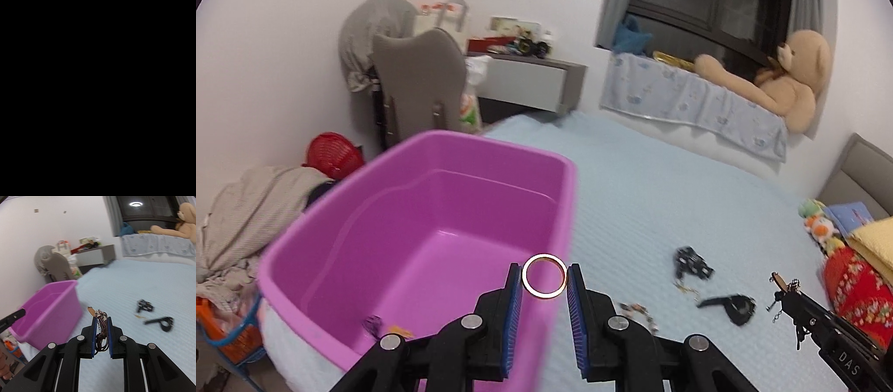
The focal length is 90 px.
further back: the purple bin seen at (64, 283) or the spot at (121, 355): purple bin seen at (64, 283)
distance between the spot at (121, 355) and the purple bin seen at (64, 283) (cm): 45.5
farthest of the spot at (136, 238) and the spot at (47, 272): spot at (47, 272)
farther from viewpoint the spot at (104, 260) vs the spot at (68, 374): spot at (104, 260)
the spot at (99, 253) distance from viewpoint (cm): 100.5
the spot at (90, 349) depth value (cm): 6.6
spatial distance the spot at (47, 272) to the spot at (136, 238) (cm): 138.7
